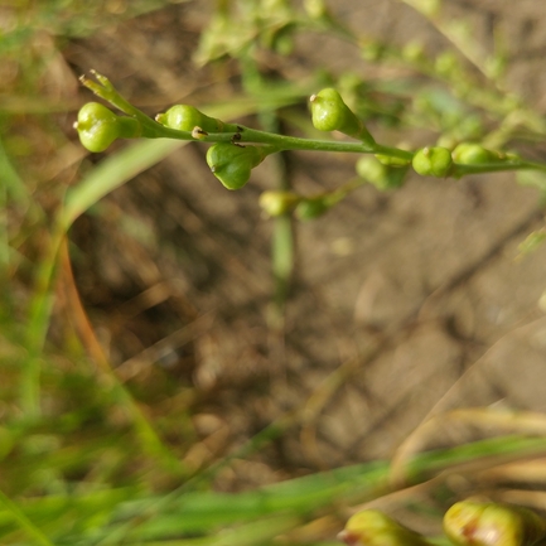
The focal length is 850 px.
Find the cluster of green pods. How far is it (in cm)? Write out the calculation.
Position in the image: (249, 155)
Edge pixels: (75, 125), (506, 159)
Size in the image = √((506 − 75)² + (159 − 125)²) = 432 px
True size ≈ 4.7 cm
Depth = focal length × true size ÷ size in the image = 850 × 4.7 ÷ 432 = 9.2 cm
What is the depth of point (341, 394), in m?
0.20
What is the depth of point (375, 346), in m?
0.19
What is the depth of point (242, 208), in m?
0.20
